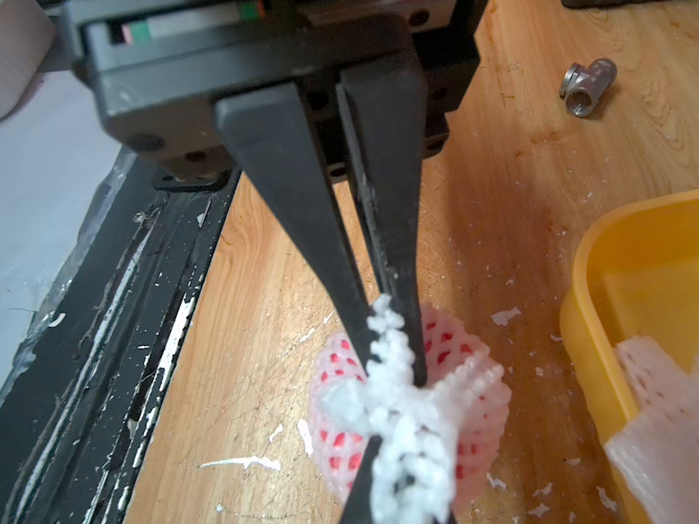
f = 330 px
(1) Is the yellow tray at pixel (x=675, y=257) inside 10 cm of the manipulator's finger tips?
Solution: no
(2) Distance between end-effector fingertips and the small metal fitting, in cm? Leave out the unit.
Solution: 31.9
